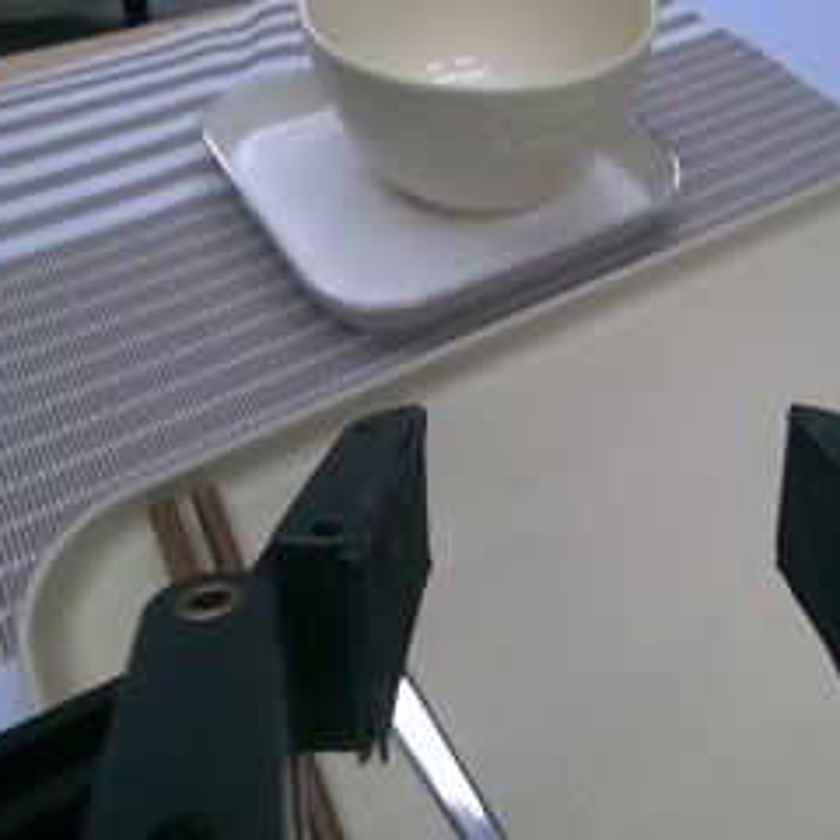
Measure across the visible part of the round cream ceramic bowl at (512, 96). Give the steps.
Real span ≈ 9.3 cm
Edge pixels: (337, 106), (624, 106)
Span in pixels = 624 - 337 = 287 px
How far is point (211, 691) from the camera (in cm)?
5.9
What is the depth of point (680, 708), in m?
0.18
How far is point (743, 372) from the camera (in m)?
0.24
